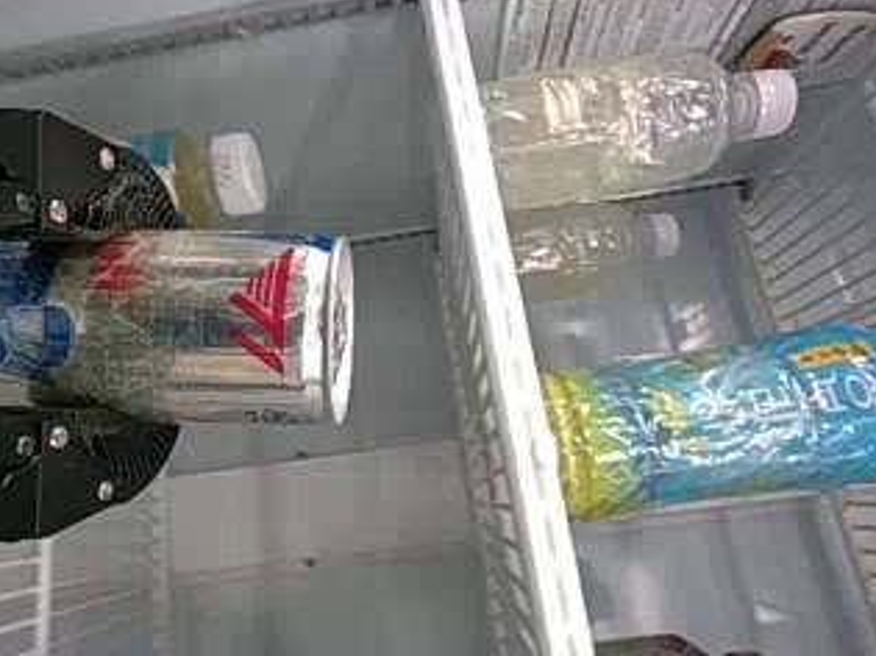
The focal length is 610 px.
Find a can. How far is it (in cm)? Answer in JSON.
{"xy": [165, 326], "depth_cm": 14.5}
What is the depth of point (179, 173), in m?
0.282
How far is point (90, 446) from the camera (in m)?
0.139
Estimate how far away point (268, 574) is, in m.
0.516
